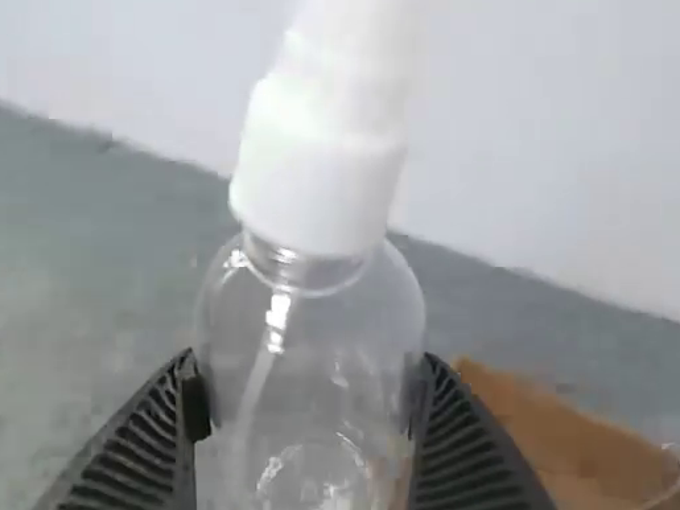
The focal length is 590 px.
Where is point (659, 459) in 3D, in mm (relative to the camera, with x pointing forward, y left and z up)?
(318, -169, -108)

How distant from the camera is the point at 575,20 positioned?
0.363 metres

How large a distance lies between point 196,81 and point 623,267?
379 mm

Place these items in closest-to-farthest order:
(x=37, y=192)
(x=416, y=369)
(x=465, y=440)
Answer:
(x=465, y=440) < (x=416, y=369) < (x=37, y=192)

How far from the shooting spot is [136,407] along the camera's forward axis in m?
0.104

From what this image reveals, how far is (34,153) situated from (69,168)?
4.1 cm

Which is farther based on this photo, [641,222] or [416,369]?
[641,222]

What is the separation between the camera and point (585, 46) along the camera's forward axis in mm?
370

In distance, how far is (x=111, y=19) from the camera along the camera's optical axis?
509 millimetres

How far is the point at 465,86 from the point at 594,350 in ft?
0.672

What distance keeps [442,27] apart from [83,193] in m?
0.318

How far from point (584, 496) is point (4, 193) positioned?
1.578 feet

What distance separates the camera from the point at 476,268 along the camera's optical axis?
1.535 feet

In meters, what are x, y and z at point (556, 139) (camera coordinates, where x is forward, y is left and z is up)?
(0.414, -0.150, 0.080)

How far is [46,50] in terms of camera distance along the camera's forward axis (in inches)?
22.15

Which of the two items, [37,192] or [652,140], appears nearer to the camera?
[652,140]

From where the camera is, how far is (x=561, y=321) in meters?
0.435

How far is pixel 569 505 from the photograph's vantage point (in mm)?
332

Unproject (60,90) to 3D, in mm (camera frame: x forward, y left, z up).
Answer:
(588, 277, 163)

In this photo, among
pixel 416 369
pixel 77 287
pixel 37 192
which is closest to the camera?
pixel 416 369

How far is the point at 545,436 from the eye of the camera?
0.353 meters

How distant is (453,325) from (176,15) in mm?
328
